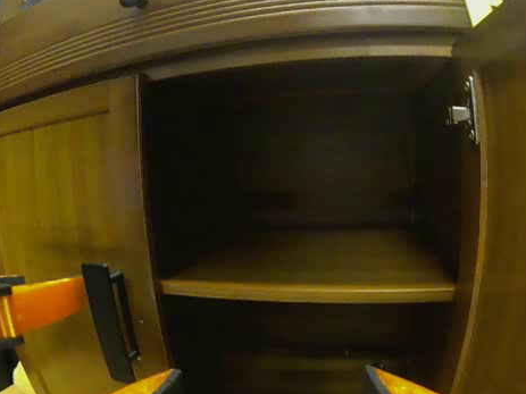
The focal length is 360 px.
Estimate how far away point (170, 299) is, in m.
0.328
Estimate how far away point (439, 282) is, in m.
0.278
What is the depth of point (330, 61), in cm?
25.3
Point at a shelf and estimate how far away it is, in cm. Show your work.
Pixel: (317, 266)
Edges: (181, 271), (434, 265)
Span in pixels = sqrt((434 - 181)^2 + (271 - 265)^2) = 253 px
True span: about 24.4 cm
Depth = focal length * true span / span in pixels = 360 * 24.4 / 253 = 34.7 cm
